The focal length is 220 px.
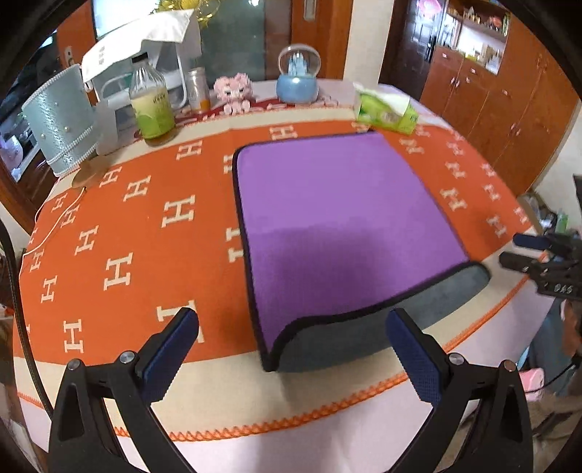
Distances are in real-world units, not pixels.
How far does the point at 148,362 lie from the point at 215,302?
0.490 ft

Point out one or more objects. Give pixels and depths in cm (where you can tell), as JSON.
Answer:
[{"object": "bottle", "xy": [151, 106], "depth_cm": 28.3}, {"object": "green tissue pack", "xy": [386, 111], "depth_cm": 37.0}, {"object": "orange H-pattern tablecloth", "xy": [120, 233], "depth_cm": 25.0}, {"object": "snow globe", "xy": [298, 75], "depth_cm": 40.1}, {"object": "purple towel", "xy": [338, 215], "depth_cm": 26.9}, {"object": "pale blue lamp shade", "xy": [62, 120]}]

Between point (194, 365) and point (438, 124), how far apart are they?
779mm

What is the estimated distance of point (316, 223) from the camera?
26.1 centimetres

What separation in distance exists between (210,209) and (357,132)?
300 millimetres

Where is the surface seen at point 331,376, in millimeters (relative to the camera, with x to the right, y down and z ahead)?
(39, 118, 178)

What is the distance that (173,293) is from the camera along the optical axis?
0.213 meters

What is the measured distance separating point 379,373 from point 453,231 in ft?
0.760

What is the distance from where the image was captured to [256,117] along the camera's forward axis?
41.2cm

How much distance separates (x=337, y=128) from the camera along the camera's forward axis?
1.300ft

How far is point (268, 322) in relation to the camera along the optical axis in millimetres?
199

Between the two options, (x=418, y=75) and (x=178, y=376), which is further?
(x=418, y=75)

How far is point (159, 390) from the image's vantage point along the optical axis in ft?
0.210

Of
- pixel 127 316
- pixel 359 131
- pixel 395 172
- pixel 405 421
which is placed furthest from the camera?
pixel 359 131

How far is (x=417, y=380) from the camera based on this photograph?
7.1 cm

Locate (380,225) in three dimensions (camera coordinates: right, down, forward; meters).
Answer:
(0.115, -0.026, 0.265)

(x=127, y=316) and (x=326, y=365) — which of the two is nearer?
(x=326, y=365)

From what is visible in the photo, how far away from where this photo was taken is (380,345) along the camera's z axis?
0.177m
